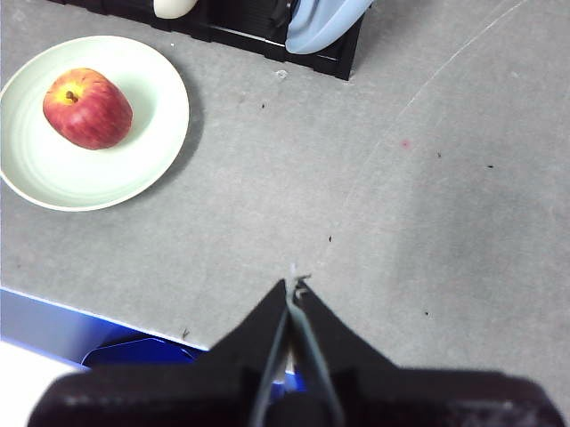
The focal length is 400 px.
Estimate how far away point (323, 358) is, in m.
0.08
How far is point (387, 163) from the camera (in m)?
0.42
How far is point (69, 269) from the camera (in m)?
0.38
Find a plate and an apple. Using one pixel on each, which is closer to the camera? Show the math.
Plate: at (134, 156), depth: about 42.0 cm
Apple: at (87, 107), depth: about 36.1 cm
Compare the depths: 36.1 < 42.0
Closer: apple
